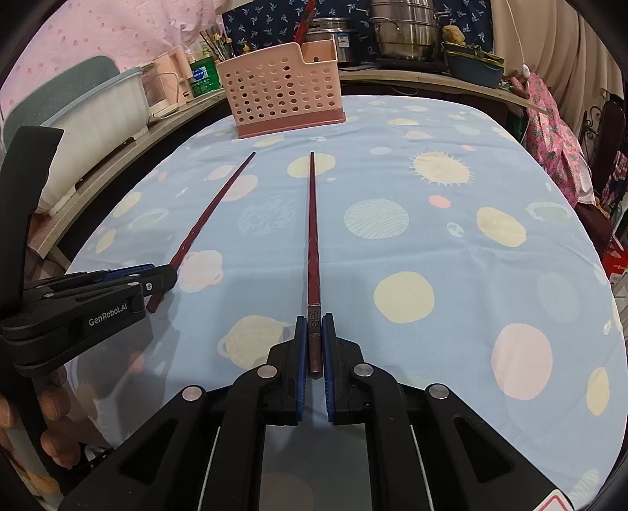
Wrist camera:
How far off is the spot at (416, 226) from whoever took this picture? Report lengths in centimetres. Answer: 16.4 cm.
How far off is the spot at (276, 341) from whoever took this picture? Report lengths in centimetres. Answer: 12.8 cm.
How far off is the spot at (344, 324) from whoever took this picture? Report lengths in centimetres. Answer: 12.8 cm.
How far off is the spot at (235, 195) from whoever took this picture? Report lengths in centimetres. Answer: 23.5 cm.
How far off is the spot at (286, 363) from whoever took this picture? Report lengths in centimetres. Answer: 8.2 cm.
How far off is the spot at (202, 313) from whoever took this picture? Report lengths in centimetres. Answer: 14.7 cm.
